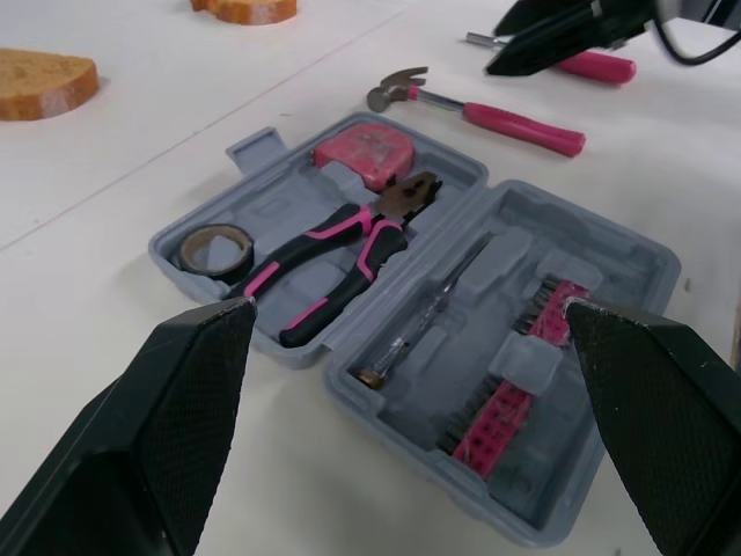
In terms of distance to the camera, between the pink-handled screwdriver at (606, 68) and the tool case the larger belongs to the pink-handled screwdriver.
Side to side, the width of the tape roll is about 4 cm.
